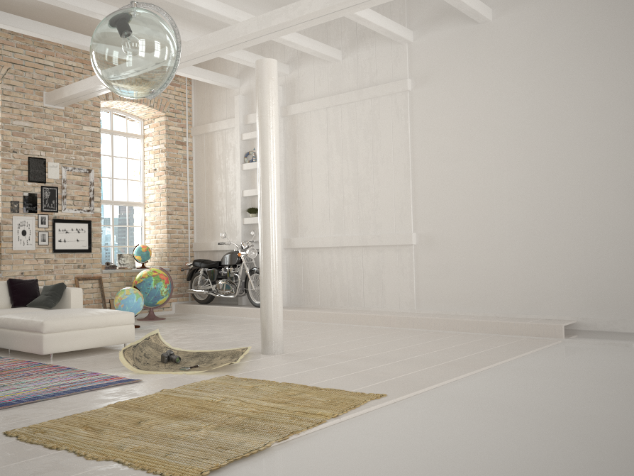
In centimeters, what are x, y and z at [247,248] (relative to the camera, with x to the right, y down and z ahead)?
(-117, 18, 1058)

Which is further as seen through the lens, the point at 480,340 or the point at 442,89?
the point at 442,89

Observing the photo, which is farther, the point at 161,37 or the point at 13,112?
the point at 13,112

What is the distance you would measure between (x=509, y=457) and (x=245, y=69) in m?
9.27

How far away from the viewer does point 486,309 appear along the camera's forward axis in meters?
8.72

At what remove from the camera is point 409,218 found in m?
9.36

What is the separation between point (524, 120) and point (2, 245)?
7469 millimetres

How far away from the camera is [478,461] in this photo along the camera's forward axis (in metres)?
3.25

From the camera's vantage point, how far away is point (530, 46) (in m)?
8.40

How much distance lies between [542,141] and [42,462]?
7119 mm

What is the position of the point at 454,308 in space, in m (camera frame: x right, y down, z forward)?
(1.88, 0.97, 8.97)

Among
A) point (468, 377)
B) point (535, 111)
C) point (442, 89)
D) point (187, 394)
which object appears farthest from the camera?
point (442, 89)

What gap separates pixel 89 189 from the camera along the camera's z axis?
399 inches

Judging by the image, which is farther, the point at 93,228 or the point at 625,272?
the point at 93,228

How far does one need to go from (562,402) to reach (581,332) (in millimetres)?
3792

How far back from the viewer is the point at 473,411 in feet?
14.0

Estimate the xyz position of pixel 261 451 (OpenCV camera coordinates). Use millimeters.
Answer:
(-297, 1133, 3361)

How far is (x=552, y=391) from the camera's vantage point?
16.1 ft

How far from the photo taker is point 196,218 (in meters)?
12.0

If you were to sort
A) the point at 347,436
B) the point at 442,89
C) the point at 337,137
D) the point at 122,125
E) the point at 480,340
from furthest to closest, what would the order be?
the point at 122,125 → the point at 337,137 → the point at 442,89 → the point at 480,340 → the point at 347,436

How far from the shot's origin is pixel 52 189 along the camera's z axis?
9582 mm

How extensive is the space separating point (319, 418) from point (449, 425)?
773 millimetres

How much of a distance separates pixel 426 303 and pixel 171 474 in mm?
6688
